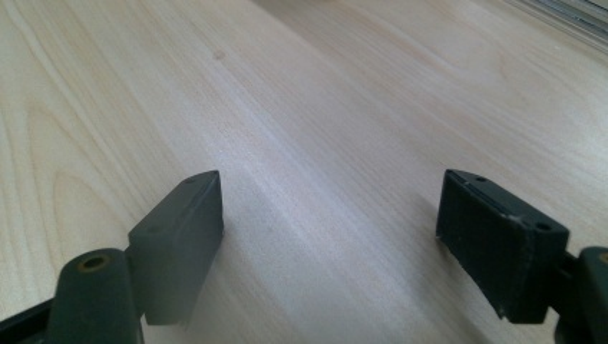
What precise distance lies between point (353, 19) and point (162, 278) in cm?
15.0

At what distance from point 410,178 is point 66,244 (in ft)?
0.39

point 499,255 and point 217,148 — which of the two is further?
point 217,148

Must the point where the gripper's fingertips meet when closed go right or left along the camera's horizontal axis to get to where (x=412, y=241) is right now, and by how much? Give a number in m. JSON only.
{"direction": "right", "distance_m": 0.026}

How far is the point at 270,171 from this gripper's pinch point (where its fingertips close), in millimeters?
22

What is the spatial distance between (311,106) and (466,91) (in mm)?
68

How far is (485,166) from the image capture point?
0.12 meters

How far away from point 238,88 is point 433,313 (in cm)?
11.2

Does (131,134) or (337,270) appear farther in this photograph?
(131,134)

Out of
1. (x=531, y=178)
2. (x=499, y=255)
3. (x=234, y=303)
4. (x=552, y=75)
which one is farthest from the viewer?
(x=552, y=75)

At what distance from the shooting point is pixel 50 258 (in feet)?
0.33

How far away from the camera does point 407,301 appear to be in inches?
3.62

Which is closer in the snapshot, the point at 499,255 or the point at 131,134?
the point at 499,255

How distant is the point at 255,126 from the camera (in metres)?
0.12

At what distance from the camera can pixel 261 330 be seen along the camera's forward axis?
0.290 feet

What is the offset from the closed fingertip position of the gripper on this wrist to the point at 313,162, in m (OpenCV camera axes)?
(-0.005, -0.010, 0.004)

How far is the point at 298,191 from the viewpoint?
4.35 inches

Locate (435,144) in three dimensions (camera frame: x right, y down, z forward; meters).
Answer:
(0.051, -0.011, 0.121)

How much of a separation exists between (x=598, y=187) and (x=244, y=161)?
0.422 feet

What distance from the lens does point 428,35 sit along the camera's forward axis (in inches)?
6.03

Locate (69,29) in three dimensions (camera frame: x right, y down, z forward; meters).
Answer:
(-0.119, -0.073, 0.158)

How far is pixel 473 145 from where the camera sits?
120 millimetres

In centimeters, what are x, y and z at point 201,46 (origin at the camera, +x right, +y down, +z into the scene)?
(-4.9, -6.0, 15.0)

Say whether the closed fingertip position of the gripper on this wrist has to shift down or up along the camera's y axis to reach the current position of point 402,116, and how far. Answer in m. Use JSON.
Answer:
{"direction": "up", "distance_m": 0.029}

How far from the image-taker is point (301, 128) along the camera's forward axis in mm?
125

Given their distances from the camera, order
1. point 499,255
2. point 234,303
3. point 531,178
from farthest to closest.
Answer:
point 531,178 > point 234,303 > point 499,255

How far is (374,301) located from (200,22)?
0.501 feet
